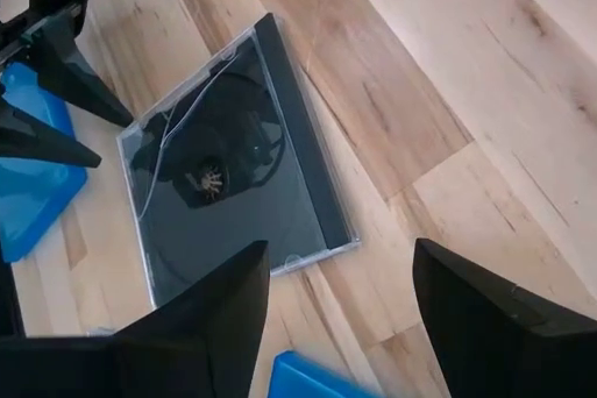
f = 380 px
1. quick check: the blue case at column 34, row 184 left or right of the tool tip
Left.
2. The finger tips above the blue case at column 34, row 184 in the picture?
No.
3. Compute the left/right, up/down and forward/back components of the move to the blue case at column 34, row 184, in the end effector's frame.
Left: 24.5 cm, down: 5.3 cm, forward: 20.8 cm.
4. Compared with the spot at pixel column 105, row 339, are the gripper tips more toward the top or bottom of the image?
Top.
